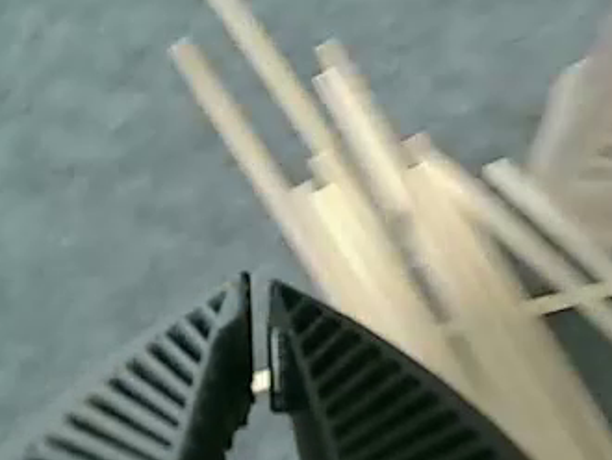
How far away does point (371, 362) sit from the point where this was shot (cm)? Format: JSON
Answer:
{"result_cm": 10.8}
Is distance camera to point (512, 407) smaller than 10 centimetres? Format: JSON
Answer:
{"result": false}
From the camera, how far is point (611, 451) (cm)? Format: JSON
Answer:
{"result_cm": 23.4}
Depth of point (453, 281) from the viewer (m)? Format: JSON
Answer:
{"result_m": 0.248}
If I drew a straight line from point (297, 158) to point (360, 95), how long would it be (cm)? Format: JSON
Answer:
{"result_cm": 3.1}
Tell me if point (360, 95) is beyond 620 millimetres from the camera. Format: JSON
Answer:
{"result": false}
